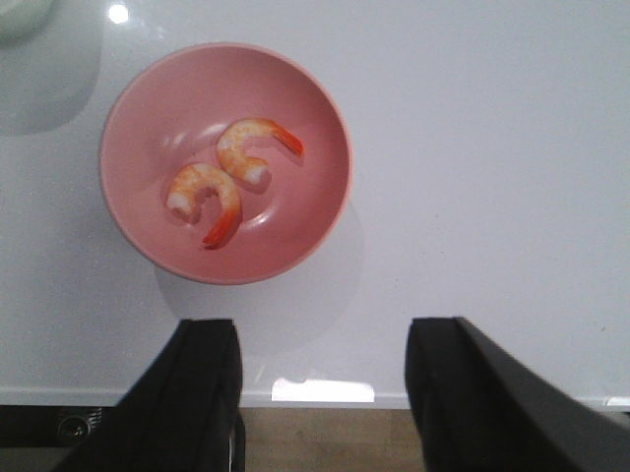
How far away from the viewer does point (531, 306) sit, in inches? 13.6 inches.
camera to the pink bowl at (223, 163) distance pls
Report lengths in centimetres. 32.2 centimetres.
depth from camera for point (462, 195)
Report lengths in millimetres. 353 millimetres.
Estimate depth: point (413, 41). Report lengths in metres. 0.369 metres.
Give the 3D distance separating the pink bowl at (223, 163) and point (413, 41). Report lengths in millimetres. 174 millimetres.
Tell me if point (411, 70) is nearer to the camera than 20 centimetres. No.
